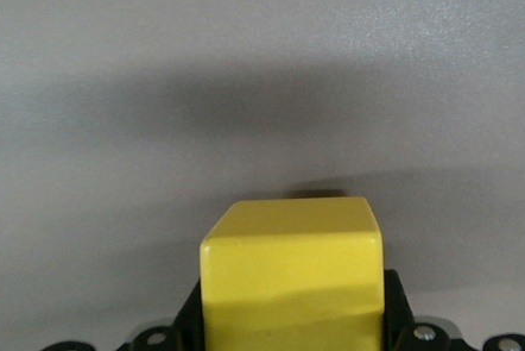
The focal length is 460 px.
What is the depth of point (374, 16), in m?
0.173
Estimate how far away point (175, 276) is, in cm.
18.8
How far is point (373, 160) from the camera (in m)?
0.181
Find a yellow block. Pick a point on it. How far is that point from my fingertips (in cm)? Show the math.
Where the fingertips would meet: pixel (300, 292), depth ~ 16.4 cm
Yellow block: pixel (292, 268), depth ~ 12.4 cm
Ahead = object depth - fingertip depth = 12.4 - 16.4 = -4.0 cm
Right of the fingertips ~ 0.1 cm
Down from the fingertips ~ -2.1 cm
Straight-line distance = sqrt(ahead**2 + right**2 + down**2) = sqrt((-4.0)**2 + 0.1**2 + (-2.1)**2) = 4.5 cm
